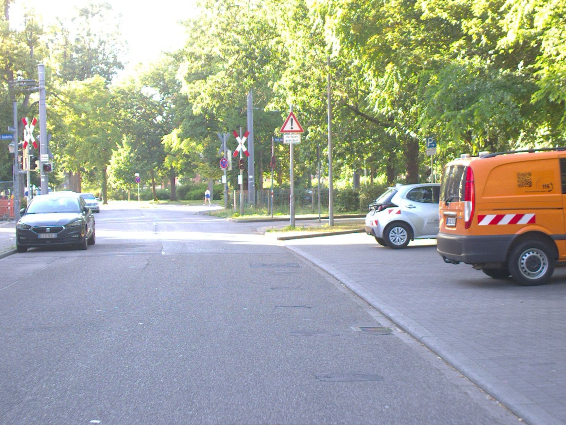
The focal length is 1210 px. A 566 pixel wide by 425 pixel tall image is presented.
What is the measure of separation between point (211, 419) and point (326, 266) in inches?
627

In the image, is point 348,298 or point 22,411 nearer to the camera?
point 22,411

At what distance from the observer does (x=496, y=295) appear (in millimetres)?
16628

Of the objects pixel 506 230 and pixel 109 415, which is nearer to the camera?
pixel 109 415

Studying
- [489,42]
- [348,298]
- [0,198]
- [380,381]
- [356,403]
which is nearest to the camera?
[356,403]

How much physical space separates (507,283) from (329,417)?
9958 mm

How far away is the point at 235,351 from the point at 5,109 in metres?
70.9

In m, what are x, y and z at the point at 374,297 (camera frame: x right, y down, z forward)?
(1.28, 1.19, 17.06)

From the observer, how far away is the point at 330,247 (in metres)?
30.0

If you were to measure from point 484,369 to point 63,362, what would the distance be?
376cm

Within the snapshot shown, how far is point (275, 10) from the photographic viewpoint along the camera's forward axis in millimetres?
45963

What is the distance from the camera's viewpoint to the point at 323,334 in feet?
42.8

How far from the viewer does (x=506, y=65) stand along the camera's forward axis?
27841 millimetres

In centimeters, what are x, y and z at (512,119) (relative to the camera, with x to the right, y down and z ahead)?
(459, -185, 2432)

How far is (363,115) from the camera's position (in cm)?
5579

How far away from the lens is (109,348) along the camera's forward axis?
11.8 m

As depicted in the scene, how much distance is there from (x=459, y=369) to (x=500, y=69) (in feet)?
54.4

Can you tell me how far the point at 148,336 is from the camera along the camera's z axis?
41.9 feet

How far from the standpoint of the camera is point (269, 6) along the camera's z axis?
46030 millimetres

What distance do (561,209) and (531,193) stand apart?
0.48 metres

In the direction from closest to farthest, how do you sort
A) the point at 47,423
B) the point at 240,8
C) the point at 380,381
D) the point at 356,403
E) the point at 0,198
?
the point at 47,423, the point at 356,403, the point at 380,381, the point at 240,8, the point at 0,198

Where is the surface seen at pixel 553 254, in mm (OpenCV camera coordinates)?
(3890, 600, 17505)

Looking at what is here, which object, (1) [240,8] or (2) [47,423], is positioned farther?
(1) [240,8]
